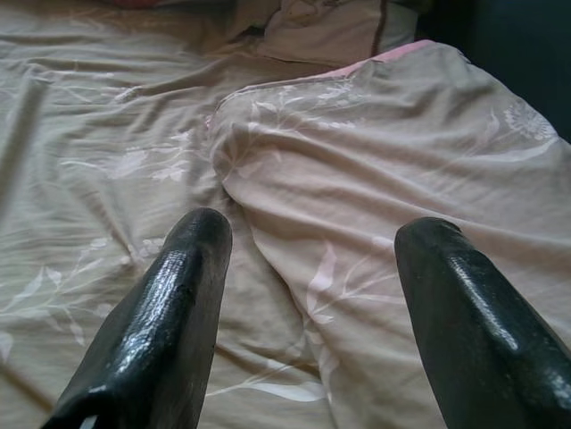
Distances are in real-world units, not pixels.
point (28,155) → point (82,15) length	40 cm.
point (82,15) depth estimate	71 cm.
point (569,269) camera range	30 cm.
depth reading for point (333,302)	30 cm.
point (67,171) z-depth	46 cm.
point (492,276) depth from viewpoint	7 cm.
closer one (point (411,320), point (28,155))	Point (411,320).
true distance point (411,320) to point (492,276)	3 cm.
